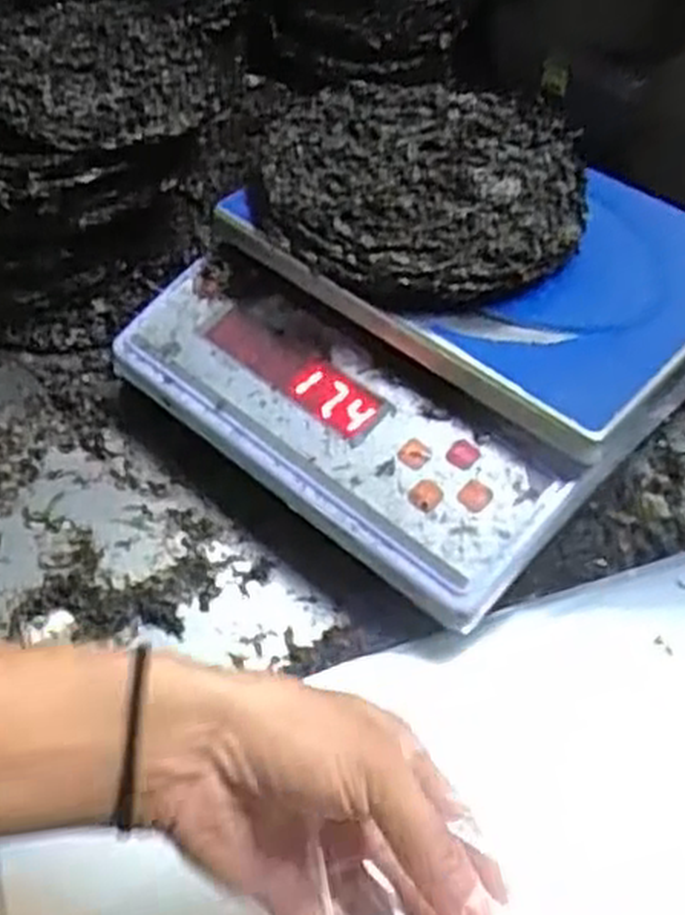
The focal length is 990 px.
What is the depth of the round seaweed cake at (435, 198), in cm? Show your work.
Edge pixels: (246, 192), (586, 192)
Physical size: about 20.3 cm
Size in pixels = 586 - 246 = 340 px
Distance from the camera = focal length * physical size / size in pixels = 990 * 20.3 / 340 = 59.1 cm
